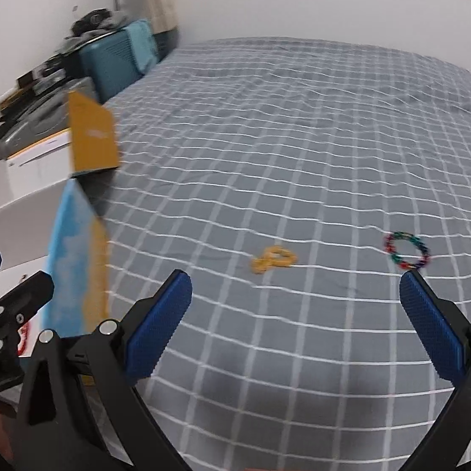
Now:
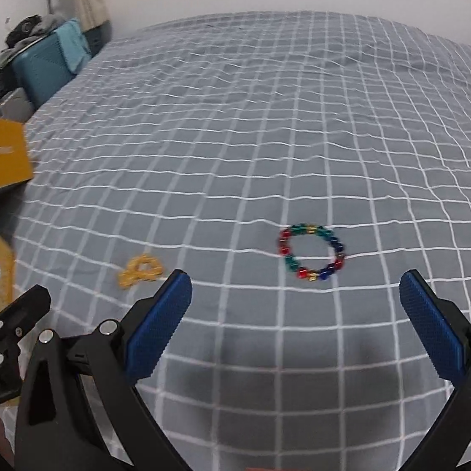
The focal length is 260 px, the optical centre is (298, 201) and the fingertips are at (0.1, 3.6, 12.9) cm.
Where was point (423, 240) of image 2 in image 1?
out of view
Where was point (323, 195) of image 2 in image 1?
[411, 212]
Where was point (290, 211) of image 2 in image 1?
[390, 222]
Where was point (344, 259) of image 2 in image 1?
[429, 258]
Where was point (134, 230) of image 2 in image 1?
[262, 226]
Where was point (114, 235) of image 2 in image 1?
[242, 228]
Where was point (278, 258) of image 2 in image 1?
[387, 254]
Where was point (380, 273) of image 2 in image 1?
[452, 269]
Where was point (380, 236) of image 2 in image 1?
[450, 244]
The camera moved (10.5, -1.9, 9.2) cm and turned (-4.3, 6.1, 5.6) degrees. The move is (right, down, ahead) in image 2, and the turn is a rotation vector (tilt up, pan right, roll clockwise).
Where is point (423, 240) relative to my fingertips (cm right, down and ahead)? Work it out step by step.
In image 1: out of view, so can't triangulate
Depth ≈ 25.8 cm
Right of the camera ≈ 13.6 cm
Down from the camera ≈ 4.2 cm
Offset = (right, down, depth) - fingertips = (13.6, 4.2, 25.8) - (0.1, 3.6, 12.9) = (13.5, 0.6, 12.9) cm
Is that point where the fingertips would close? no
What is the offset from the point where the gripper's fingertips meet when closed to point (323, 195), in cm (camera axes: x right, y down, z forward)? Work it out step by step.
In image 1: (411, 212)
Lens distortion: too large to triangulate
Depth ≈ 29.9 cm
Right of the camera = (x - centre x) · depth / focal length = (323 - 298) · 29.9 / 260 = 2.9 cm
Down from the camera = (y - centre y) · depth / focal length = (195 - 201) · 29.9 / 260 = -0.7 cm
Offset = (right, down, depth) - fingertips = (2.9, -0.7, 29.9) - (0.1, 3.6, 12.9) = (2.8, -4.3, 17.0) cm
Is that point where the fingertips would close? no
